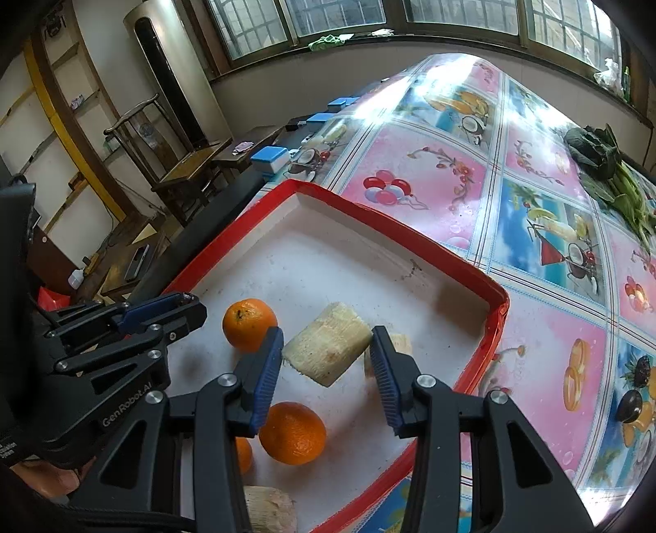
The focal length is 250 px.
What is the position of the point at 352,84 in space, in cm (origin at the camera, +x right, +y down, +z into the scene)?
(14.1, -96.3, 104.6)

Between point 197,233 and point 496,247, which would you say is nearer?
point 496,247

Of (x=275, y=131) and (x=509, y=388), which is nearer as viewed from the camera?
(x=509, y=388)

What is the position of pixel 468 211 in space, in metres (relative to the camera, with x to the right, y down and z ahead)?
(0.131, -0.054, 0.201)

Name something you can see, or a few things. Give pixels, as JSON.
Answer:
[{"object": "tablecloth", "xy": [533, 164]}]

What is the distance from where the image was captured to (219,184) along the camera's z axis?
170.7cm

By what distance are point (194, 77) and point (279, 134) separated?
2.863 feet

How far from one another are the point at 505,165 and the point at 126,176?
2036 millimetres

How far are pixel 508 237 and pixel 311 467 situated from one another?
0.226 metres

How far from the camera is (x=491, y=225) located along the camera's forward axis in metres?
0.186

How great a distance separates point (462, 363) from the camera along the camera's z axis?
130mm

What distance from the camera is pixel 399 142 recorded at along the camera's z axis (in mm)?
238

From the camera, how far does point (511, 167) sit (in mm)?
216

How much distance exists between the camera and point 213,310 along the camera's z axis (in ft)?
0.627

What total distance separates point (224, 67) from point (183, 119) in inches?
20.55

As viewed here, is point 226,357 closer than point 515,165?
Yes

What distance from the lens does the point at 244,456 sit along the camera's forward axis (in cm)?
10.7

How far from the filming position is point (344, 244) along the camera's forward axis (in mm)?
199
